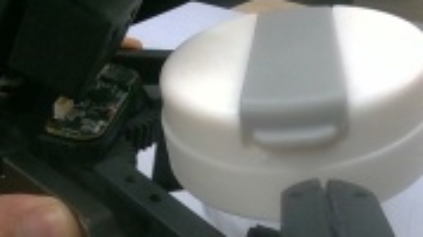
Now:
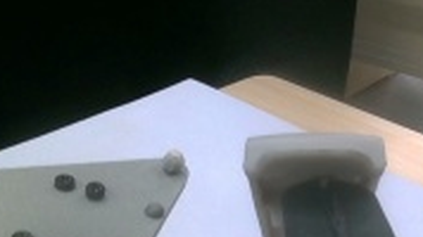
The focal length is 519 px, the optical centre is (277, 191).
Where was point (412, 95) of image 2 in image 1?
hidden
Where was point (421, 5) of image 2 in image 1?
out of view
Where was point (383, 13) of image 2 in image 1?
out of view
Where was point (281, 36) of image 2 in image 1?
out of view
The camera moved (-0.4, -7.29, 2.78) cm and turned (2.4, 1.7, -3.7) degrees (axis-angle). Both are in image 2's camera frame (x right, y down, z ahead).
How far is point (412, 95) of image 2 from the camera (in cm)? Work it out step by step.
In image 1: hidden, so can't triangulate
Estimated depth ≈ 208.4 cm
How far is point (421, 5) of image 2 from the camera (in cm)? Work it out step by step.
In image 1: out of view, so can't triangulate
Estimated depth ≈ 145.1 cm
